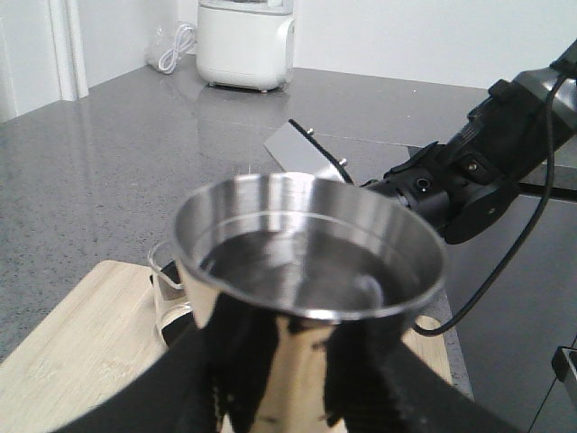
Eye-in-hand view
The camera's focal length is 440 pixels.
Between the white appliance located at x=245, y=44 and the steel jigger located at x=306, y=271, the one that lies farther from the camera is the white appliance.
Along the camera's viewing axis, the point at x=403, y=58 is 1.260 m out.
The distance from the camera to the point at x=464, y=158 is 0.315 m.
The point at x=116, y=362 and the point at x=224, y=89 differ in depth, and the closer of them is the point at x=116, y=362.
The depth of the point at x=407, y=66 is 1.268 m.
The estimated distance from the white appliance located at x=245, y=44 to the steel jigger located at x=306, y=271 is 0.885 m.
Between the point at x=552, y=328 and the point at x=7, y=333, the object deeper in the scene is the point at x=552, y=328.
